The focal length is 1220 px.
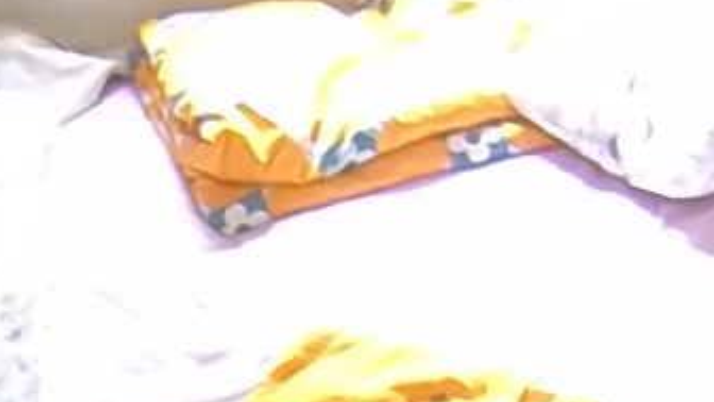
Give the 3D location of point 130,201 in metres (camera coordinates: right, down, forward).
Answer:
(-0.277, 0.000, 1.494)

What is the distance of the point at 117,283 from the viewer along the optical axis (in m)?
1.368

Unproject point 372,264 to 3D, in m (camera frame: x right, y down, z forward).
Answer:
(0.019, 0.075, 1.426)

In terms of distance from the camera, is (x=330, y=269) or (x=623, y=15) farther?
(x=623, y=15)

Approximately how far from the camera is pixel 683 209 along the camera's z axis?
1.400m

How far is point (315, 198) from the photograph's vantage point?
1.499m

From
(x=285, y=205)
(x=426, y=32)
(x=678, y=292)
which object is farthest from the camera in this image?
(x=426, y=32)

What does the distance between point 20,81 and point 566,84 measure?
2.499 ft

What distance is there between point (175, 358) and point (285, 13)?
64.9 cm

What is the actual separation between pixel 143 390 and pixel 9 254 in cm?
22.3

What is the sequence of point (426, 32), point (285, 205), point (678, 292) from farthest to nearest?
point (426, 32) > point (285, 205) > point (678, 292)

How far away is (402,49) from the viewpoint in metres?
1.639

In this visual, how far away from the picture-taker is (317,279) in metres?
1.412

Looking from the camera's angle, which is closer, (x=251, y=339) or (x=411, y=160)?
(x=251, y=339)

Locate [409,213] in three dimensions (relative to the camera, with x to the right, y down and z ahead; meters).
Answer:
(0.063, 0.016, 1.488)

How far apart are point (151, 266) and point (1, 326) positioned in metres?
0.237

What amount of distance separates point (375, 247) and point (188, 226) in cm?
22.9

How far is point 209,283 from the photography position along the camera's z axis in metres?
1.400

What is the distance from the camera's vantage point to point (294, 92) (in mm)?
1548

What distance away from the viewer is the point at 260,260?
143.8cm

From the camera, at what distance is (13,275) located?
131.3 cm

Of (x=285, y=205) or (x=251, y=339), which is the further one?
(x=285, y=205)

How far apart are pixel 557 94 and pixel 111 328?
60.6cm
